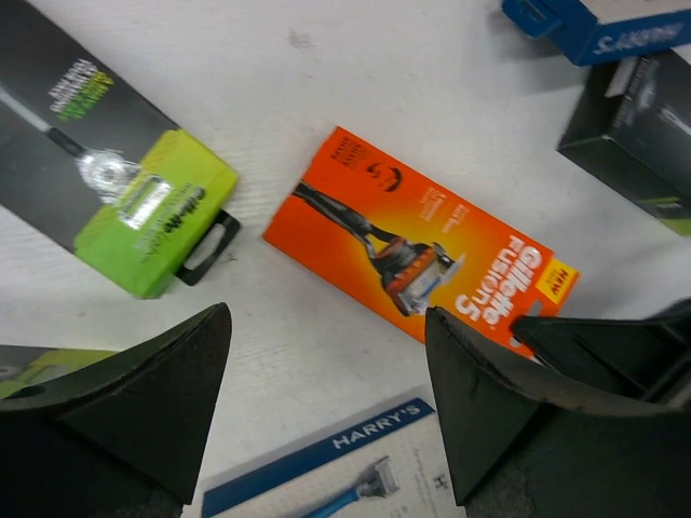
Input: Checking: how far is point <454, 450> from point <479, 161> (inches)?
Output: 12.0 in
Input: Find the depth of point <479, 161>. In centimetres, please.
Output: 36.8 cm
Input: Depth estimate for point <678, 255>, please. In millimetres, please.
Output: 436 mm
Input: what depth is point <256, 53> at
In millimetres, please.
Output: 312 mm
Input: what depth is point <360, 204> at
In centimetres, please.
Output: 30.9 cm
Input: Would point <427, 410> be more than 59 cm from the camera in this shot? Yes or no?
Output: no
